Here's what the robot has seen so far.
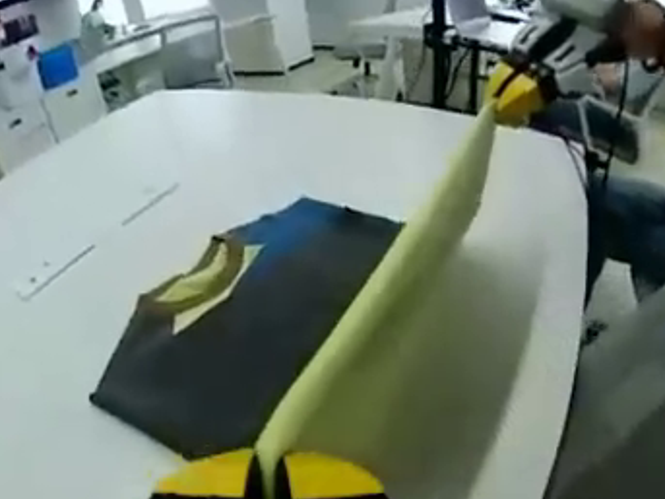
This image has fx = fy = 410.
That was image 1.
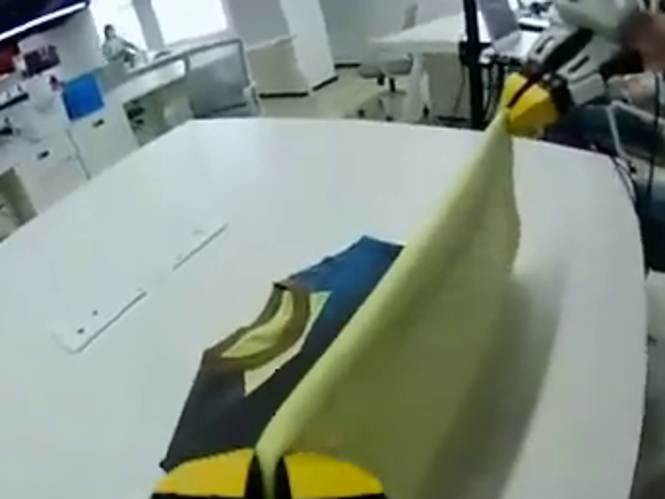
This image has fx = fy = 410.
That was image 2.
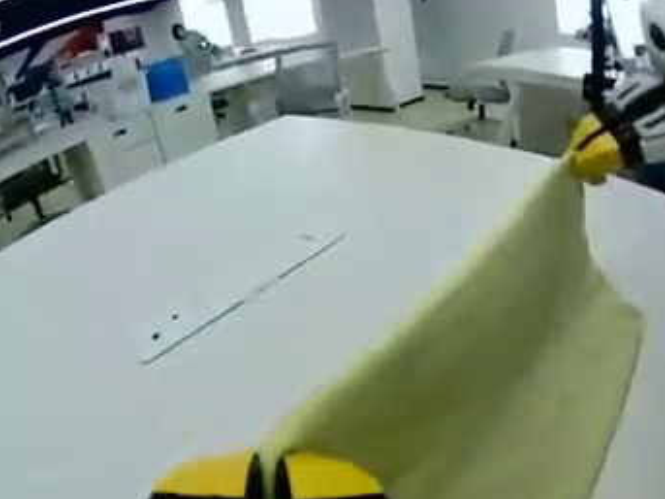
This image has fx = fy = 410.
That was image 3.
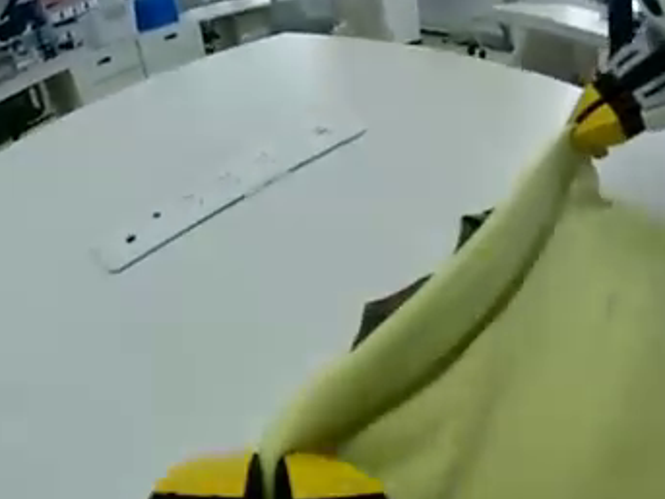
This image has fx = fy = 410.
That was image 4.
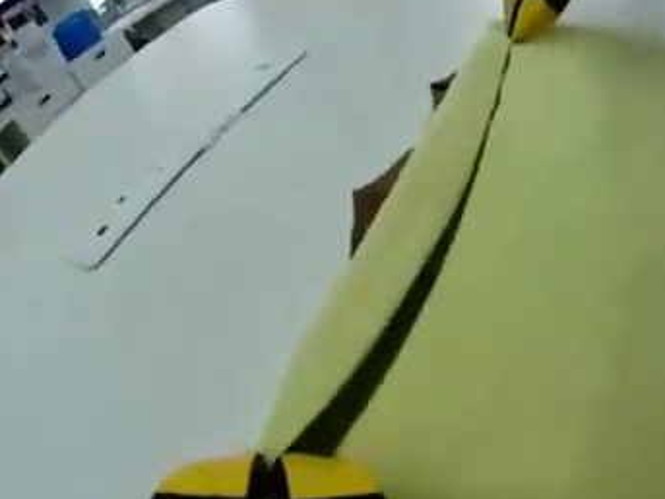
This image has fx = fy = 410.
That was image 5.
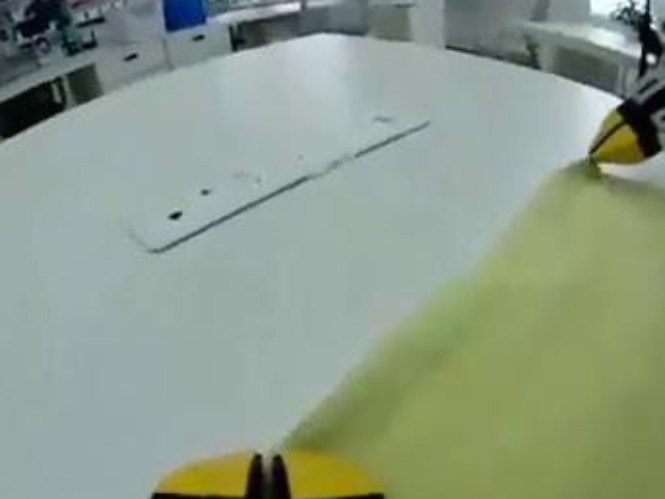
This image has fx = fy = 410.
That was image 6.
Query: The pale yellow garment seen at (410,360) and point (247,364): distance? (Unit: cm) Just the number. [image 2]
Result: 25.2
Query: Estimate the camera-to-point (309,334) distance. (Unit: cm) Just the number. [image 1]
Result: 35.1
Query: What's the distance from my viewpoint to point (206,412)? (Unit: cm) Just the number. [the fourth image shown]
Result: 18.7
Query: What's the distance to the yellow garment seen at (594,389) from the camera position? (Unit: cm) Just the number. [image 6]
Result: 14.5
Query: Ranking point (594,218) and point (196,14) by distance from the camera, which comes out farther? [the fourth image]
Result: point (196,14)
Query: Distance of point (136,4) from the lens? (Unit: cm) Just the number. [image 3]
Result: 515.6
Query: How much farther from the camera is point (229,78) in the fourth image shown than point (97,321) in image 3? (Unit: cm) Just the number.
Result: 23.0
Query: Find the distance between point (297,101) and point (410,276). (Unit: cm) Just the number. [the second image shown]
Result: 397.8
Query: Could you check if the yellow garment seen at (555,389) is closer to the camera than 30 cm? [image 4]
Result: yes
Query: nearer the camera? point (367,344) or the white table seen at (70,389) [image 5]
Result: point (367,344)
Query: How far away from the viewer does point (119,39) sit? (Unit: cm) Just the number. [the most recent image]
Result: 185.5
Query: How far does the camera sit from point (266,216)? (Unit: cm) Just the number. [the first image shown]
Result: 50.6
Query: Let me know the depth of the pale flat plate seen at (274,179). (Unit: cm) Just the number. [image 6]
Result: 30.9
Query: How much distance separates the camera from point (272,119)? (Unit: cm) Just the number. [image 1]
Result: 79.9
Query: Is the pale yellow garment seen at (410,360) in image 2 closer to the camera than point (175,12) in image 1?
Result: yes
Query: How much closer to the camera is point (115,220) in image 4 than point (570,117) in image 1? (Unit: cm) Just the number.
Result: 117.9
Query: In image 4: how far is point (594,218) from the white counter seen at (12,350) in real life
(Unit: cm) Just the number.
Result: 44.2
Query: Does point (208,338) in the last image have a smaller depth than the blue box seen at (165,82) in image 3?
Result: yes
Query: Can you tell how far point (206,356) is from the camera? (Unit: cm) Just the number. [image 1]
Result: 33.2
